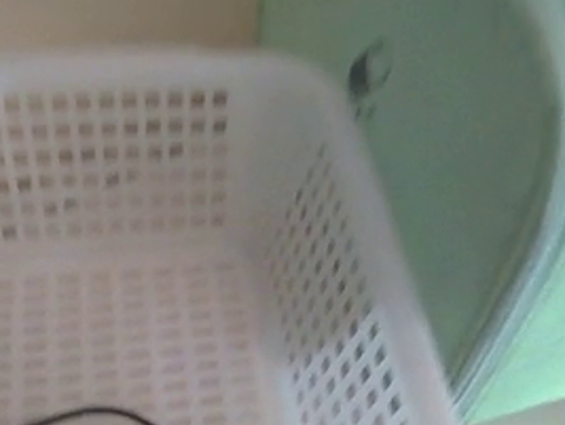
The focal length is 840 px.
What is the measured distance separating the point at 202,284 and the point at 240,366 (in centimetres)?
5.1

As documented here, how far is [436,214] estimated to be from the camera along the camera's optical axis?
0.31 m

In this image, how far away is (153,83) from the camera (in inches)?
15.03

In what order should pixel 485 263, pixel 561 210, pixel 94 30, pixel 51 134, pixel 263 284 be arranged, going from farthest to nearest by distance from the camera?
1. pixel 94 30
2. pixel 263 284
3. pixel 51 134
4. pixel 485 263
5. pixel 561 210

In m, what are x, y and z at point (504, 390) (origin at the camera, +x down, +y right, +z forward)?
(0.073, 0.091, 0.338)

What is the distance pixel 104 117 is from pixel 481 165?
0.19m

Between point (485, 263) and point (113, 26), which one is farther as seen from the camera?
point (113, 26)

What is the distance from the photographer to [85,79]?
1.228 feet

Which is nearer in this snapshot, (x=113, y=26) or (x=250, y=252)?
(x=250, y=252)

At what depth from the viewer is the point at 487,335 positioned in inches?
11.34

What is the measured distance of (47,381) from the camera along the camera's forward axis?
0.38 metres

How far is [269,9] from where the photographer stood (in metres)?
0.46

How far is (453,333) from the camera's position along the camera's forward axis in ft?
1.01

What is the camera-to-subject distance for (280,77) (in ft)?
1.26

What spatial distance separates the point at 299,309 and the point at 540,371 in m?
0.11

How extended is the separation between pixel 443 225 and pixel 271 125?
0.12 meters

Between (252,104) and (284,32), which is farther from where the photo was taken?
(284,32)

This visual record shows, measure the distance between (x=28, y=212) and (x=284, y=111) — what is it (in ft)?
0.45

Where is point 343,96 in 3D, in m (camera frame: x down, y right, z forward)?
(-0.052, 0.027, 0.375)

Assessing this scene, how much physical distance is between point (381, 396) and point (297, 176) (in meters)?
0.12

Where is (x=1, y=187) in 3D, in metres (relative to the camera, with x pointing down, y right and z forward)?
(-0.012, -0.134, 0.399)

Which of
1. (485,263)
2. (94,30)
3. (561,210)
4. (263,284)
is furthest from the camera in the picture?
(94,30)

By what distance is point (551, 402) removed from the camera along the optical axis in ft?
1.32
